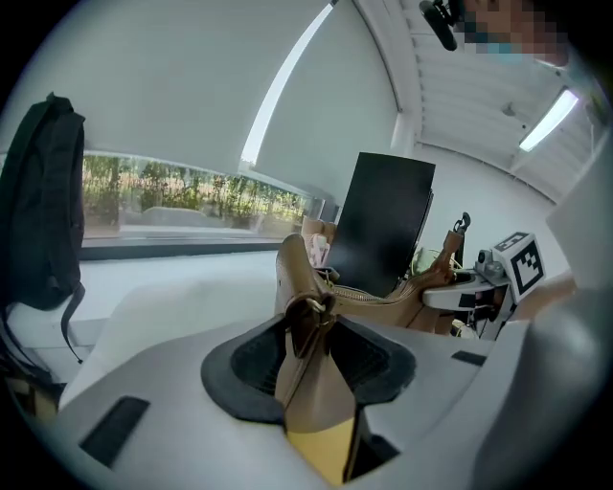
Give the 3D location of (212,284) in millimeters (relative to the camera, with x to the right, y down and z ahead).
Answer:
(-290, 126, 383)

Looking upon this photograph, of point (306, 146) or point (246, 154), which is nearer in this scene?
point (246, 154)

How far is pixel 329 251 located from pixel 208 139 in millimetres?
698

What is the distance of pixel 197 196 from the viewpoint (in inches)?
22.30

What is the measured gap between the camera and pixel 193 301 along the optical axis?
0.935ft

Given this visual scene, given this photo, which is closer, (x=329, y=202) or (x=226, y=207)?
(x=226, y=207)

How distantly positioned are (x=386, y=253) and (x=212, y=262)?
0.723m

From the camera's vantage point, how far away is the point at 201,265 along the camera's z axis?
46.5 centimetres

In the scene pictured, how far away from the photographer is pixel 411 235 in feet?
1.673

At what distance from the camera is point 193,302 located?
282 mm

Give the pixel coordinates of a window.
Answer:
[192,203]

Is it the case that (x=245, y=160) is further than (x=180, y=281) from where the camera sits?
Yes

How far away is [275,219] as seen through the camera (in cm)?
100.3

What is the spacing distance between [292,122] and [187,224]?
697 mm

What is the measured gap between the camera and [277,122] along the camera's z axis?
493mm

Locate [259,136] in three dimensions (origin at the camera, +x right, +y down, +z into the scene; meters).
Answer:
(-0.194, -0.431, 0.483)

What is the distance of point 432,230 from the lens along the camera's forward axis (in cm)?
215.1

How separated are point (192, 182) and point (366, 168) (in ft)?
2.604
